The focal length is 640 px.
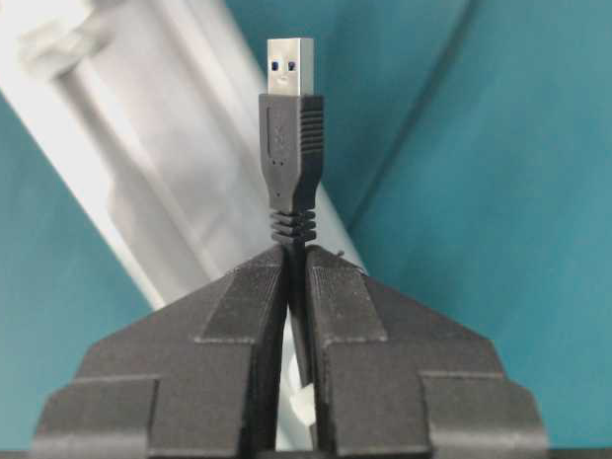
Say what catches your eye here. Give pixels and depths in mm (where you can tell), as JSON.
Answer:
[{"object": "USB cable", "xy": [290, 139]}, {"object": "rail", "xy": [138, 159], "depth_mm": 183}, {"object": "teal worktop", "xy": [503, 190], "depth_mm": 245}]

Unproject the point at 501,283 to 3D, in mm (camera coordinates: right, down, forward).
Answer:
(77, 21, 253)

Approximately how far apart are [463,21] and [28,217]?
160 millimetres

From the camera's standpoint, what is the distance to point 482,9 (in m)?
0.23

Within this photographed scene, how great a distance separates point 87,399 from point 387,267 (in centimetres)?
17.4

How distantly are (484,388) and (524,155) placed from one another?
0.616 feet

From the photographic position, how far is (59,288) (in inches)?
7.91

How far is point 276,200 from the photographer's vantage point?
0.15 metres

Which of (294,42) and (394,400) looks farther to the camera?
(294,42)

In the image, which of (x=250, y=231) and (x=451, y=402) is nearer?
(x=451, y=402)

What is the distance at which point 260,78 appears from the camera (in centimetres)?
18.4

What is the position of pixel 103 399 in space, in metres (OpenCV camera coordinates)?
(-0.023, 0.019, 0.071)

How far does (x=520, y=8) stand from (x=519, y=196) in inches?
2.72

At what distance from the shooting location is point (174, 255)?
0.630 feet

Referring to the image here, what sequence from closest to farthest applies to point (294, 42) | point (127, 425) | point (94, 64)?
point (127, 425) → point (294, 42) → point (94, 64)

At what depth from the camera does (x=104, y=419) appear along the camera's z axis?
69 mm

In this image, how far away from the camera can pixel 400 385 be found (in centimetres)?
7.6

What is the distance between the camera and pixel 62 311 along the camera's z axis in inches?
7.97
